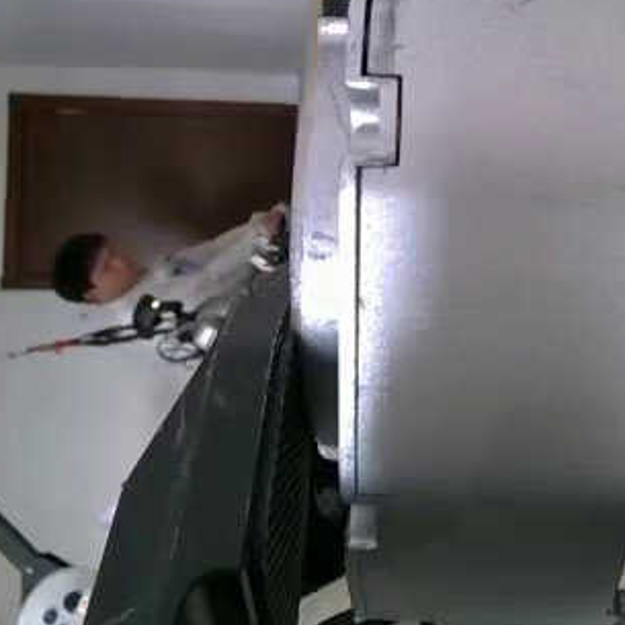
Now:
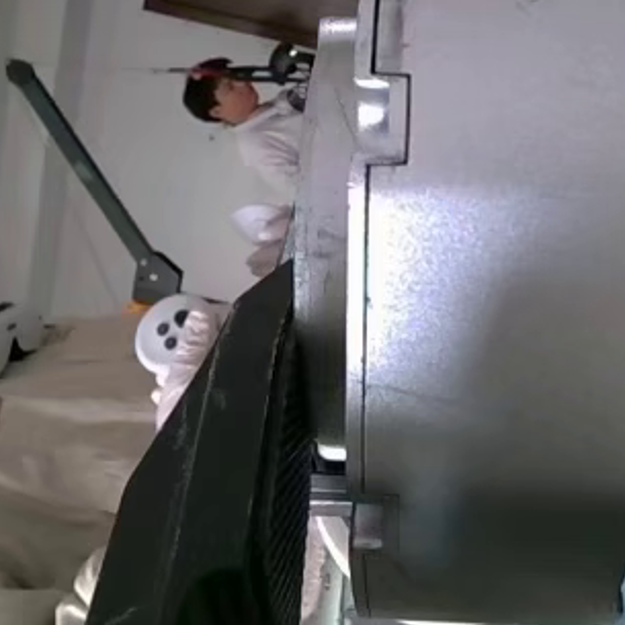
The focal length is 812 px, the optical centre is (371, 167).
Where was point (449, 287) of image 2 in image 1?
moved
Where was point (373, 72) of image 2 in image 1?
moved
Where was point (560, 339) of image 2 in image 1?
moved
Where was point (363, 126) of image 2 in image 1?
moved
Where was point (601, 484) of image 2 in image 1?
on the gripper
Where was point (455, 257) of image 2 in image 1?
moved
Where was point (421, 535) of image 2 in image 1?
moved
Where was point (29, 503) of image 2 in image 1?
out of view
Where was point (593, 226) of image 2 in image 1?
moved
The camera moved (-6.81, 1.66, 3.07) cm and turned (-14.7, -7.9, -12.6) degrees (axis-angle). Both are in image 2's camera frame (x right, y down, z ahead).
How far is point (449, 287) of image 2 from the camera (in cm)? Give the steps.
In image 1: it moved, so can't triangulate
Depth by eye ≈ 7.0 cm
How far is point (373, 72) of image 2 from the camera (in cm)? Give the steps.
In image 1: it moved, so can't triangulate
Depth by eye ≈ 7.5 cm
